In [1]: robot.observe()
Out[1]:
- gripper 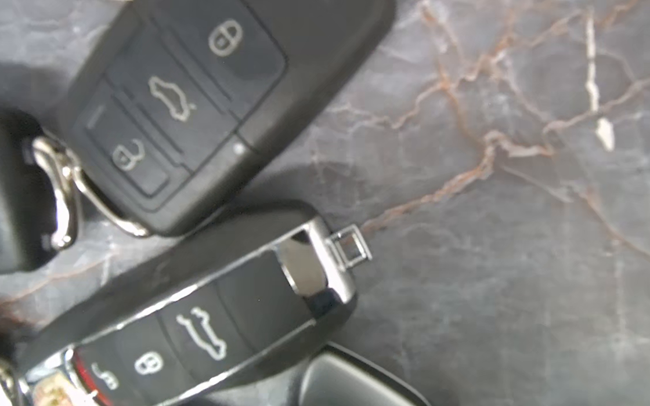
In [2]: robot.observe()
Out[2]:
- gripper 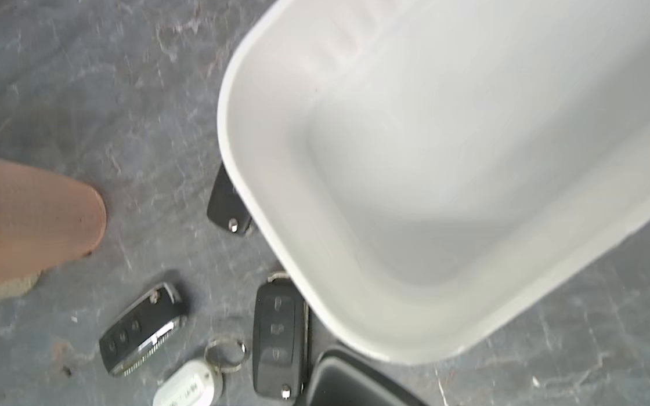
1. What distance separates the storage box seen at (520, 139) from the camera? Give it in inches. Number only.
7.7
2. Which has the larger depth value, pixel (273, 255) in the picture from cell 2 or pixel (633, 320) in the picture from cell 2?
pixel (273, 255) in the picture from cell 2
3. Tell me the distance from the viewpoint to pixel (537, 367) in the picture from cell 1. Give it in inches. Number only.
3.4
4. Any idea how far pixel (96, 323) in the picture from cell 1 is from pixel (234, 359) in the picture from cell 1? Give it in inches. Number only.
1.1
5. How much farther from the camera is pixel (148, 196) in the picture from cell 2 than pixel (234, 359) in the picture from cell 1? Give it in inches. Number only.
8.6
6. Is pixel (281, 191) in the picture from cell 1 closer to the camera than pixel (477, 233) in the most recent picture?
Yes
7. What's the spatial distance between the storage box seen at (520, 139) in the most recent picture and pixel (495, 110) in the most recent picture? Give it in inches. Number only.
0.8
